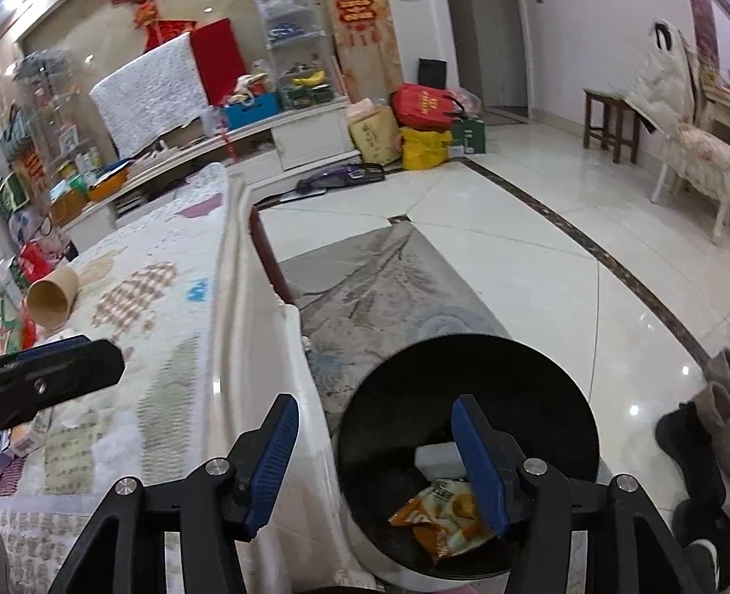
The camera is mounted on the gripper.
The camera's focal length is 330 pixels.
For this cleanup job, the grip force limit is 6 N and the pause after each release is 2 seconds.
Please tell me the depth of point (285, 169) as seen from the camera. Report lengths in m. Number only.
1.71
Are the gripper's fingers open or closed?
The gripper is open.
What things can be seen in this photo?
Table with patterned cloth, trash bin, wrapper, rug, cabinet, bags, stool, chair, shoes, gripper
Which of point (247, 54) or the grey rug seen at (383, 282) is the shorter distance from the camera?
grey rug seen at (383, 282)
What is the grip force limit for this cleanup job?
The grip force limit is 6 N.
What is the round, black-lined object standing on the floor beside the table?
It is a trash bin.
